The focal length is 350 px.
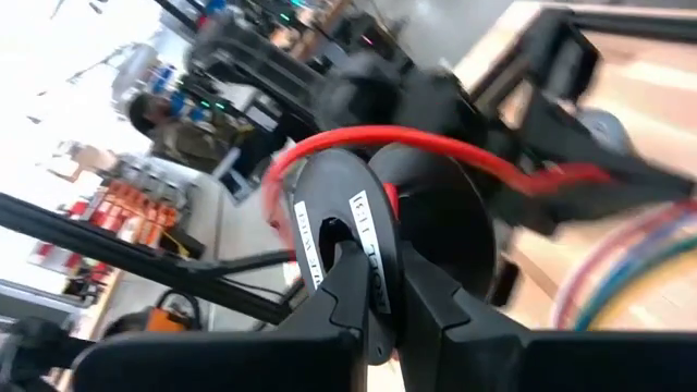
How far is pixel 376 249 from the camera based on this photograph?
3.70 inches

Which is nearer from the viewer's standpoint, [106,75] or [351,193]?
[351,193]

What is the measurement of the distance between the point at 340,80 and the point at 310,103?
0.104 m

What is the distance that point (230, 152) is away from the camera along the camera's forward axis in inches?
92.59

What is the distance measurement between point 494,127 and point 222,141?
2.340 m

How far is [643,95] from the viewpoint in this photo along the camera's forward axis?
41.4cm

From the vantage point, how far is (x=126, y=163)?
176.68 inches

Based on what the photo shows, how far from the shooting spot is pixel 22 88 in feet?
12.526

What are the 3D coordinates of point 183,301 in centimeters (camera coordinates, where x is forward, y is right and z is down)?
(317.5, -148.4, 97.9)

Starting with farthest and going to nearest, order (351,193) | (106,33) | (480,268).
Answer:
1. (106,33)
2. (480,268)
3. (351,193)

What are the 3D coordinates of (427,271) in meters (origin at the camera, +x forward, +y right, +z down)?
(0.081, 0.018, 0.018)

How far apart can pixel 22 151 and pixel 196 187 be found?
6.470 ft

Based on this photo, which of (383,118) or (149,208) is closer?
(383,118)

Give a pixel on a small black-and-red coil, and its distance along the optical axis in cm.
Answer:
[327,234], 12.4 cm

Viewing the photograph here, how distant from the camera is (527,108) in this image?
0.697 feet

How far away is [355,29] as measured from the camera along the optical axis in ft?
7.898

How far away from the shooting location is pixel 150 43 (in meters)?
4.118

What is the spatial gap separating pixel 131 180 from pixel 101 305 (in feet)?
7.039
